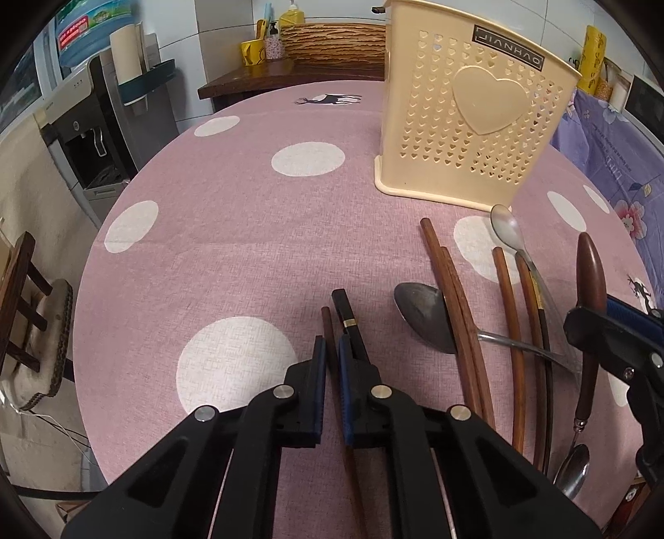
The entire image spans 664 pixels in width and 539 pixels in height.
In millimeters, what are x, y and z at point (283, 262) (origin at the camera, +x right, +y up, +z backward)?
(-31, 10, -158)

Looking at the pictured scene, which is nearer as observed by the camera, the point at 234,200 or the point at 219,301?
the point at 219,301

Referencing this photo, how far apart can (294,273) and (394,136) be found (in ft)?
0.381

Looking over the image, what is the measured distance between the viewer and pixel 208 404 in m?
0.110

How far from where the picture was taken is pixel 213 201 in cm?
19.3

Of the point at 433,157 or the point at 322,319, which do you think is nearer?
the point at 322,319

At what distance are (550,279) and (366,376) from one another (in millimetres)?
181

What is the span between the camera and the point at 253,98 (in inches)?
13.90

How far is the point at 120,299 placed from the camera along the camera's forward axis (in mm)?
141

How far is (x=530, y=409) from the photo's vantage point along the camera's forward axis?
10.2 cm

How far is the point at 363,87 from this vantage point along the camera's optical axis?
384 mm

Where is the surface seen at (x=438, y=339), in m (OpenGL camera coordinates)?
(0.056, -0.032, -0.123)

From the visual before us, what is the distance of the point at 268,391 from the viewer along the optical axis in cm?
7.8

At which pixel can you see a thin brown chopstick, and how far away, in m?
(326,316), 0.137 m

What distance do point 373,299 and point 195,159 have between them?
0.252m

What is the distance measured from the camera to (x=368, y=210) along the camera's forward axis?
18.4 centimetres

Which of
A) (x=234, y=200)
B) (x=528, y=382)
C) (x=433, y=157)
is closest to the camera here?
(x=528, y=382)

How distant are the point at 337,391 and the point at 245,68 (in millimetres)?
934
